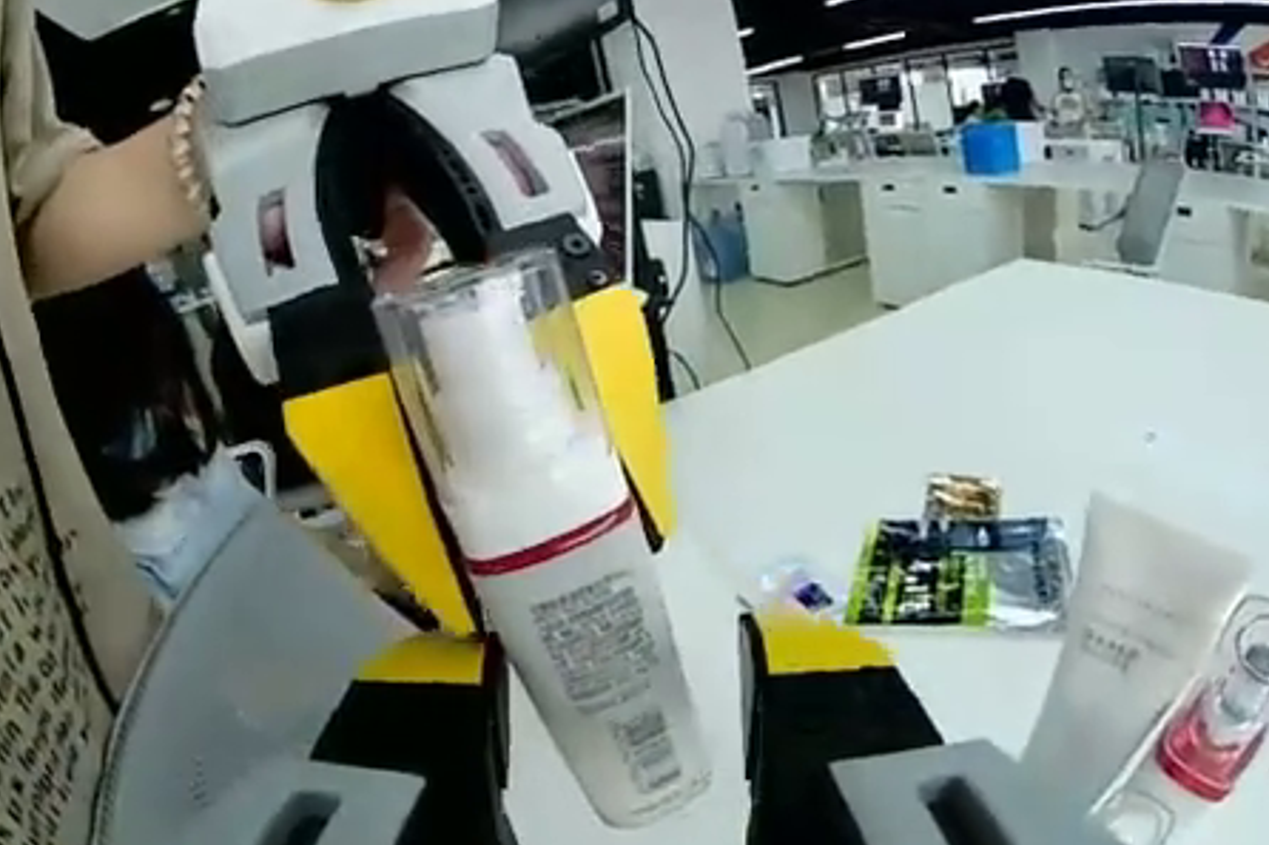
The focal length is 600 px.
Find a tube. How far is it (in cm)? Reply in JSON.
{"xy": [490, 359], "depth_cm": 7.6}
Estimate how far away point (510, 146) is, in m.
0.134
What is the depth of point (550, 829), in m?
0.236
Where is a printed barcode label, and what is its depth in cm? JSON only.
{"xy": [641, 735], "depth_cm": 9.4}
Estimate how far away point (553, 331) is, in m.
0.081
